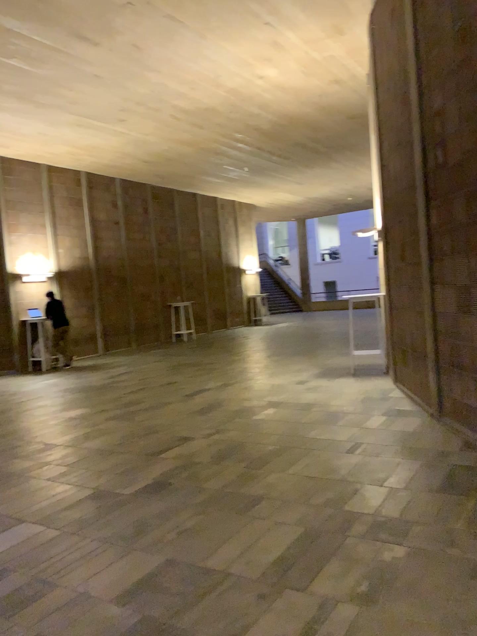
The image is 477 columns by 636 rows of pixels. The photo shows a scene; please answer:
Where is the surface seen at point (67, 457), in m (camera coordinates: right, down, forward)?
(-1.55, 1.33, 4.81)

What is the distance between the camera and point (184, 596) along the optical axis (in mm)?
2512

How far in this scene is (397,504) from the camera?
330 cm

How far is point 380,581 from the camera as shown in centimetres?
249

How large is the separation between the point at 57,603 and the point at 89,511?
1.06 m

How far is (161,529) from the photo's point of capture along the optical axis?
3244 millimetres

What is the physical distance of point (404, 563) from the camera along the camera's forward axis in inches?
103

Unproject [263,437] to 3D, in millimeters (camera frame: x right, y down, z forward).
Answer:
(244, 1187, 4980)

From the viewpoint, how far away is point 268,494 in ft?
11.9

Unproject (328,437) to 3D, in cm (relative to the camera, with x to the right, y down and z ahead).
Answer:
(82, 115, 482)

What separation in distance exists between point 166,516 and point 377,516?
132cm

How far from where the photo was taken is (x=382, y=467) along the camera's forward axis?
3967mm

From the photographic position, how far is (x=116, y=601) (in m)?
2.52

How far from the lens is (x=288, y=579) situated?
2.58 meters
